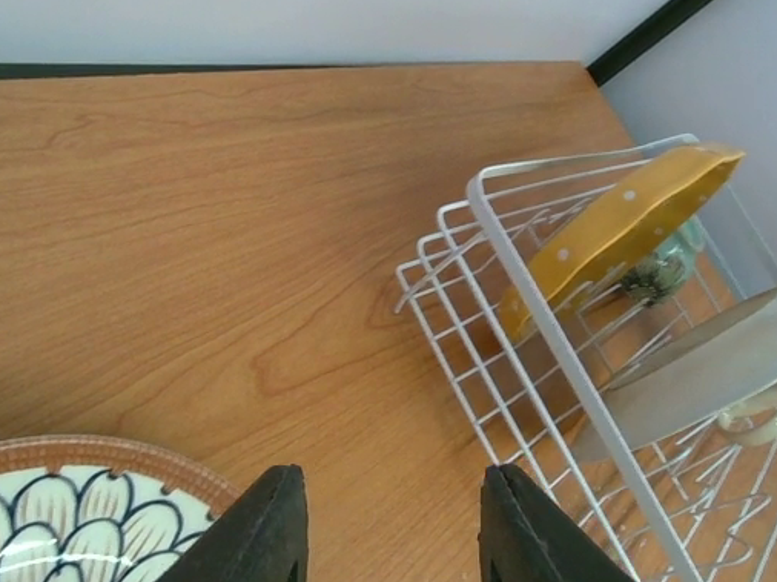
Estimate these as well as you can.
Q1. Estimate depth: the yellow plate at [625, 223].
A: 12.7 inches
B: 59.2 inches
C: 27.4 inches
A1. A: 12.7 inches

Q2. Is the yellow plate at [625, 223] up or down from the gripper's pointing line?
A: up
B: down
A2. B: down

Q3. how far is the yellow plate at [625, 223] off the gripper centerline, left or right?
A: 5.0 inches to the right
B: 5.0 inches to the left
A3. A: 5.0 inches to the right

